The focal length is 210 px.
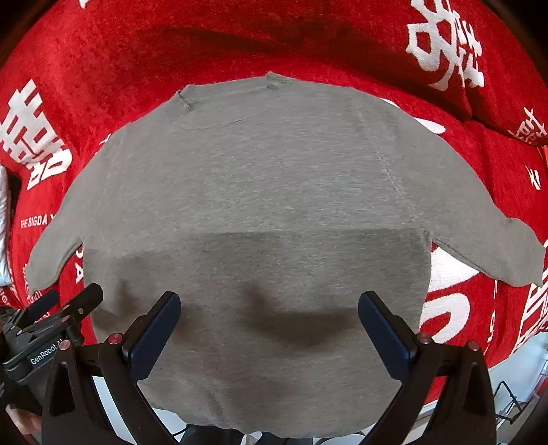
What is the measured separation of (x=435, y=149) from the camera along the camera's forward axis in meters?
0.176

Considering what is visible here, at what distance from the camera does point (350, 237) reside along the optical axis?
17.2cm

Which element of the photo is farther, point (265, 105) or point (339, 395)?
point (265, 105)

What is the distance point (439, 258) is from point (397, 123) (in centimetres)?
15.8

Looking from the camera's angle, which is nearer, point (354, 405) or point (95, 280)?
point (354, 405)

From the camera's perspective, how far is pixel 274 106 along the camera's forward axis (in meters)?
0.209

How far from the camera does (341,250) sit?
0.561 ft

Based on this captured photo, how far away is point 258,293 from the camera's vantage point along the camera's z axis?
0.571 ft

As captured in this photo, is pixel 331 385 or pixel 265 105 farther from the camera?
pixel 265 105

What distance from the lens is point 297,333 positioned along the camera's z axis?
0.538ft

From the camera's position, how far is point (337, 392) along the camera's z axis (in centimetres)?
15.0

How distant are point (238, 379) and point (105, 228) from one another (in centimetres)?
23.5

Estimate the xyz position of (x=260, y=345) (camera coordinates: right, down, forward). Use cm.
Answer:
(-0.8, 9.8, 16.6)

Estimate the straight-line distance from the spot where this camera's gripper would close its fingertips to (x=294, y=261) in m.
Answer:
0.051

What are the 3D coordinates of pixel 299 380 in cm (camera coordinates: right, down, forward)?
(2.7, 13.3, 15.7)

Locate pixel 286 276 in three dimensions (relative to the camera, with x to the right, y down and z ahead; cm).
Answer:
(1.5, 3.6, 17.3)

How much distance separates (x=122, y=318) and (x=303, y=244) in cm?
22.0

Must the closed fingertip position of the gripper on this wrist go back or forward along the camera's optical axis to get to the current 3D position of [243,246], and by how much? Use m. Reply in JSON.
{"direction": "forward", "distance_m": 0.053}

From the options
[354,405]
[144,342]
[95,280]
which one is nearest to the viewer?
[144,342]

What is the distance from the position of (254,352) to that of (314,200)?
0.146 m

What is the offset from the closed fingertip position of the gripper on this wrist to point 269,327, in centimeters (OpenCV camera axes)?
(-0.1, 4.4, 3.9)

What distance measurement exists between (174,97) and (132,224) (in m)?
0.185

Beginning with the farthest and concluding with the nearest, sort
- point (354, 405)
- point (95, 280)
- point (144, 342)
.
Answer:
point (95, 280), point (354, 405), point (144, 342)

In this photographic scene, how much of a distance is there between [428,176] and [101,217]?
1.298ft

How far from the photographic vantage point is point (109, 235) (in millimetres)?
207

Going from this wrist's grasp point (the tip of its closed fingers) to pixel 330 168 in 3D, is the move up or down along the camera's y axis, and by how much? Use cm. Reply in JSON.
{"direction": "up", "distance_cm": 9.8}

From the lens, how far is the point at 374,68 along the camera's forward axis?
19.0 cm
